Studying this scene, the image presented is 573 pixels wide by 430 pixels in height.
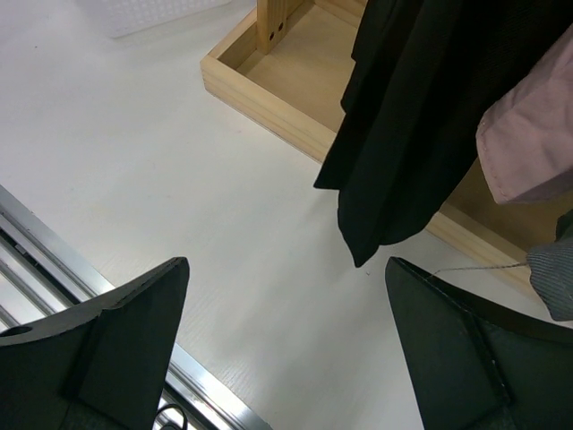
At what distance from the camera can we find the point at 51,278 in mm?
373

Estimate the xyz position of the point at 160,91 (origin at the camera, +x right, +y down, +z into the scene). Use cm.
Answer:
(-17.0, -16.7, 45.7)

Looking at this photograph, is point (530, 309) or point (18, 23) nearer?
point (530, 309)

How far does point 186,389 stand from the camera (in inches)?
13.79

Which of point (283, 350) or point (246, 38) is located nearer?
point (283, 350)

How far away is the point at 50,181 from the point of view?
405 millimetres

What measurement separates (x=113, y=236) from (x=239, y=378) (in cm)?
20.7

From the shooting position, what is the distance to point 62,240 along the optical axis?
1.261 feet

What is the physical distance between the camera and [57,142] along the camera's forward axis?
42.2 cm

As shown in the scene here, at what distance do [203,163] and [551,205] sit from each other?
1.439ft

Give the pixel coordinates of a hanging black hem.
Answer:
(403, 134)

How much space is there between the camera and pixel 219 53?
0.421 meters

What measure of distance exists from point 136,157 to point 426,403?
0.412 meters

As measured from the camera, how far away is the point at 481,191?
1.436ft

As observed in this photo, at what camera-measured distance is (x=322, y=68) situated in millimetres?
482

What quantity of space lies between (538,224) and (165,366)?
1.534ft

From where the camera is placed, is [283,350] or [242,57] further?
[242,57]

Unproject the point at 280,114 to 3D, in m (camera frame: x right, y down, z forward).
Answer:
(-0.011, -0.122, 0.410)
